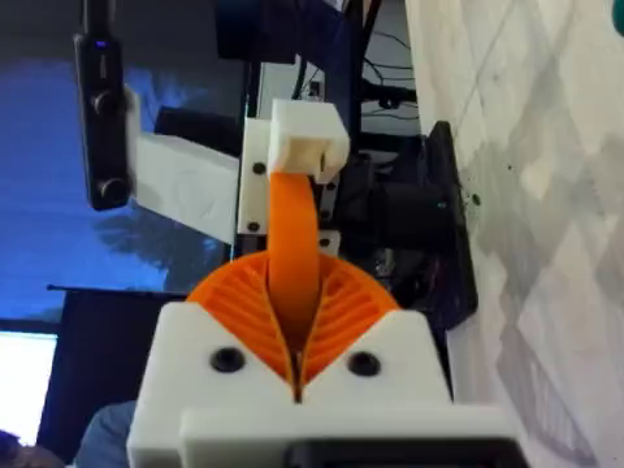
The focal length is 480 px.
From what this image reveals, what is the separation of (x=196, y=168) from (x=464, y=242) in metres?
0.236

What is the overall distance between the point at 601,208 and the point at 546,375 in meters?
0.108

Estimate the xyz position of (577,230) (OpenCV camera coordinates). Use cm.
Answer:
(15.2, -0.2, 28.1)

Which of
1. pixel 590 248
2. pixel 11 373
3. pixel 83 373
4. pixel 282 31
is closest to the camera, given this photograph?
pixel 590 248

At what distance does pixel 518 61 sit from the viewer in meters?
0.357

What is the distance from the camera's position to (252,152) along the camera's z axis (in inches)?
10.81

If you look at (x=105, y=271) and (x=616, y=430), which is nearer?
(x=616, y=430)

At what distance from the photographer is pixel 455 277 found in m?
0.413

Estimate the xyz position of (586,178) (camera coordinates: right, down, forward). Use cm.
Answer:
(15.5, -3.1, 27.7)

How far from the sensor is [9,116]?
237.2 cm

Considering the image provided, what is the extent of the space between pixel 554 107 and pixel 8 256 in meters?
2.427

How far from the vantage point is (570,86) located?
29.6cm

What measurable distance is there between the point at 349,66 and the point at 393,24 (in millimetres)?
1387

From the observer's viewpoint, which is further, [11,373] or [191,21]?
[191,21]

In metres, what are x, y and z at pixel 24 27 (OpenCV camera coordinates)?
(-1.609, -1.153, 2.553)

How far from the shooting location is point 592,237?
0.269 metres

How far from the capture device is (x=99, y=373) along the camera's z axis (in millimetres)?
1704

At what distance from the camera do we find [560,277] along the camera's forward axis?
0.293 meters

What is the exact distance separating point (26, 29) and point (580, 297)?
3.101m

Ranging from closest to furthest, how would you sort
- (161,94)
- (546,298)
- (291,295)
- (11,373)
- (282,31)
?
(291,295) < (546,298) < (282,31) < (11,373) < (161,94)

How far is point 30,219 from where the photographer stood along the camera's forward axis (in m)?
2.220

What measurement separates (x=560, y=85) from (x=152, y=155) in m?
0.268

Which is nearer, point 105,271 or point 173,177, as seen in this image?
point 173,177
